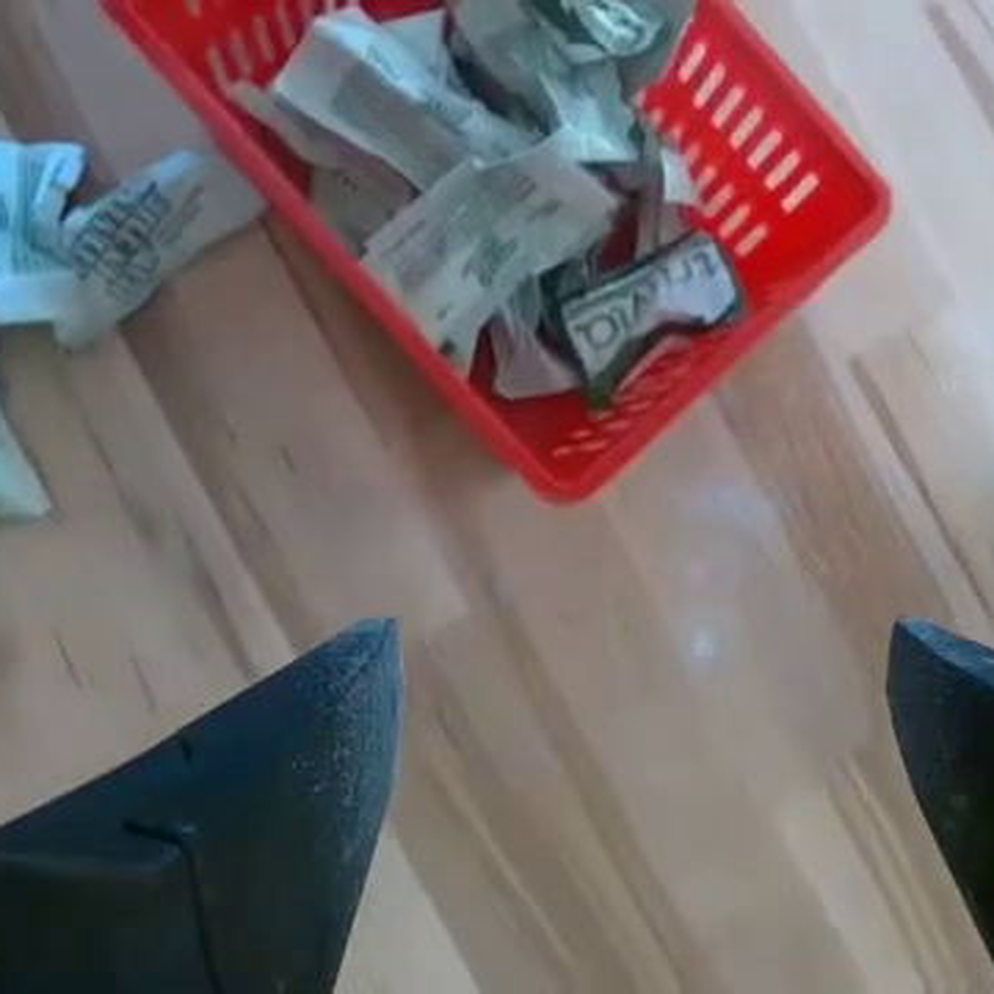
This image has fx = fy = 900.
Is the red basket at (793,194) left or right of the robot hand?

Right

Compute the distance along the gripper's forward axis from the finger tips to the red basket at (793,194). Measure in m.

Approx. 0.146 meters

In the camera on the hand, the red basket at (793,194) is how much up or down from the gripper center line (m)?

0.048 meters up

